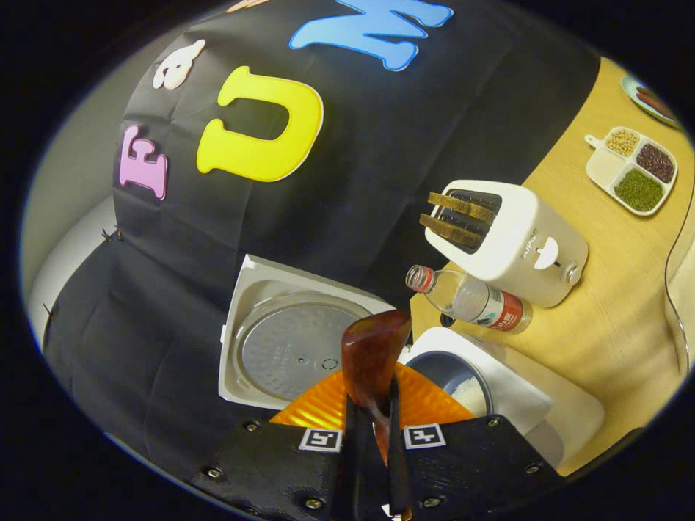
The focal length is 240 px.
1. closest to cam between the spot at pixel (322,398) and the spot at pixel (235,386)?
The spot at pixel (322,398).
2. closest to cam between the spot at pixel (277,402) and the spot at pixel (357,328)?
The spot at pixel (357,328).
3. closest to cam between the spot at pixel (368,381) and the spot at pixel (402,181)?
The spot at pixel (368,381).
4. Tell me how far into the scene the spot at pixel (439,356) sits, measured from the camera. No need to be exact.
Approx. 0.23 metres.
5. how far is it the spot at pixel (402,181) to the spot at pixel (439,356)
No need to be exact.
Approx. 0.39 metres.
